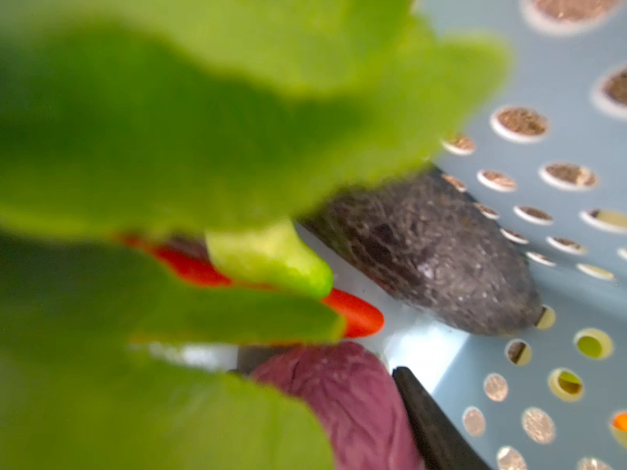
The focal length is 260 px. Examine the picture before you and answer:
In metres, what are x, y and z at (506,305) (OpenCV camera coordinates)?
(0.058, 0.020, 0.079)

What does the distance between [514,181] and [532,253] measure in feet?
0.14

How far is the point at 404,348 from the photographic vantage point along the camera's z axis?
4.37 inches

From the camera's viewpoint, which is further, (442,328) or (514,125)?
(442,328)

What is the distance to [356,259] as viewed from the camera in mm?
76

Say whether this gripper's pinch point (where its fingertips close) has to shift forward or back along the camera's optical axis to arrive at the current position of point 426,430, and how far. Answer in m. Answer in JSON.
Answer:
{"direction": "back", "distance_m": 0.029}

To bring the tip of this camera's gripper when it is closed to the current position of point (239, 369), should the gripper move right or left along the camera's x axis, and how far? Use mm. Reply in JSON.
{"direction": "left", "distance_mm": 28}

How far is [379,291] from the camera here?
4.11 inches

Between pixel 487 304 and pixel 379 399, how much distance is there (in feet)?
0.14

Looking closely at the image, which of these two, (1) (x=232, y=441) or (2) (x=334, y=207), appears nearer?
(1) (x=232, y=441)

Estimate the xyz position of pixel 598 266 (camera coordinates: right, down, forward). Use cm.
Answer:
(8.0, 0.8, 7.2)

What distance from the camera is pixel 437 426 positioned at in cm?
6.6

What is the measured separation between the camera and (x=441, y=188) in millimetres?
68

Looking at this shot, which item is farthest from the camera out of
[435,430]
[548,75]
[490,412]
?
[490,412]

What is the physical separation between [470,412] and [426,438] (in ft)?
0.17

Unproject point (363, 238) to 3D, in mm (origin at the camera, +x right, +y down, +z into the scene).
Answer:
(13, 1, 70)

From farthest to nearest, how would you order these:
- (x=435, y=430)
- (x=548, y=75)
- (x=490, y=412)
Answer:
(x=490, y=412) → (x=435, y=430) → (x=548, y=75)

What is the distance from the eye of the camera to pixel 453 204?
0.227ft

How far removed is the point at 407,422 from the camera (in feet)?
0.23

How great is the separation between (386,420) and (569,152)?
67 millimetres

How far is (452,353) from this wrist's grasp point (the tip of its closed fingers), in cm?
6.4

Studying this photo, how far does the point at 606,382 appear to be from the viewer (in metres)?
0.07

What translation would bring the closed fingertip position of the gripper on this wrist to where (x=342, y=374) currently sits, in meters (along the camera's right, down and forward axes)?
(0.007, -0.015, -0.024)

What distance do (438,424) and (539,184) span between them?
59 millimetres

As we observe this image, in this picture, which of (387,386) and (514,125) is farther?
(387,386)

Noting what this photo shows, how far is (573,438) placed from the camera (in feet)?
0.24

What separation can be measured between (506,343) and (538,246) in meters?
0.04
